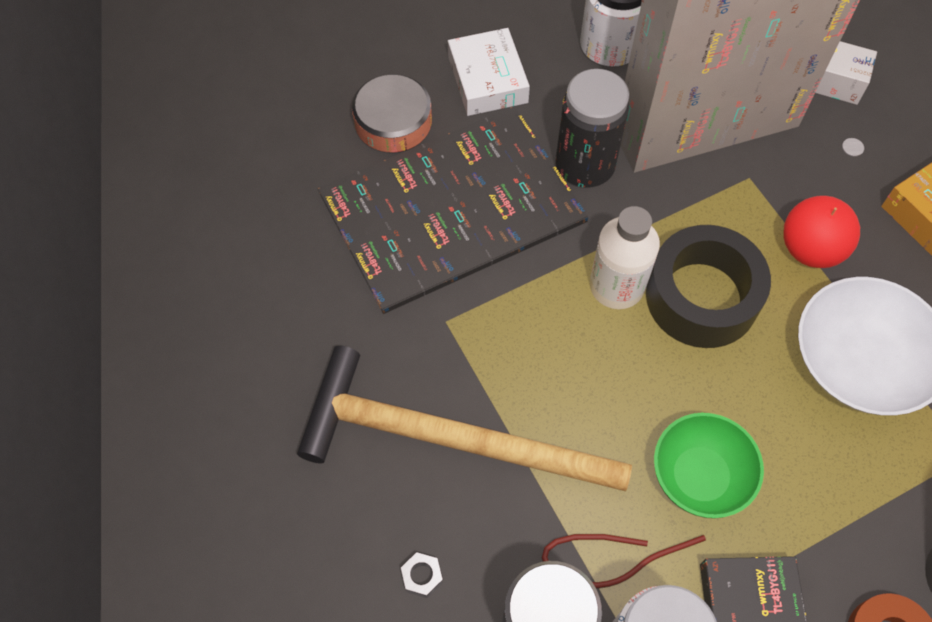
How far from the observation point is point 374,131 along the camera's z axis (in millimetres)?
1051

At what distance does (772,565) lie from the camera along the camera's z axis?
2.798 feet

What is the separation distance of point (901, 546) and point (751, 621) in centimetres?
16.6

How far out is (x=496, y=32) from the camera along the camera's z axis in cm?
111.6

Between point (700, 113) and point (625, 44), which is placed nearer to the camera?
point (700, 113)

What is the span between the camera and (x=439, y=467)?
920 millimetres

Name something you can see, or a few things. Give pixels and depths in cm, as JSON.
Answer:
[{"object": "coin", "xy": [852, 147], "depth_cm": 107.7}, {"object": "jar", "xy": [592, 127], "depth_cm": 96.3}]

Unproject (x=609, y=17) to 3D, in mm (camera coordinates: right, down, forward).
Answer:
(153, -313, 1058)

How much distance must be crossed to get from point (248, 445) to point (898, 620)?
596 mm

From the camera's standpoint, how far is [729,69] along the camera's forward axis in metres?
0.952

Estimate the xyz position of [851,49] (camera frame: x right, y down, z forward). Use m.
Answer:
(0.424, -0.287, 1.091)

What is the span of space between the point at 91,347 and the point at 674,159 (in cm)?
62.6

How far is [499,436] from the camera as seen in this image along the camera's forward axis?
0.908 m

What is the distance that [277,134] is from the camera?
42.94 inches

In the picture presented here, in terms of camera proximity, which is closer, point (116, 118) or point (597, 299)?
point (597, 299)

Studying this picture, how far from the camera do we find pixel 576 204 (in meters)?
1.036

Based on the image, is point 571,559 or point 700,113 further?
point 700,113

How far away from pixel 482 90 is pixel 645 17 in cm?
22.3
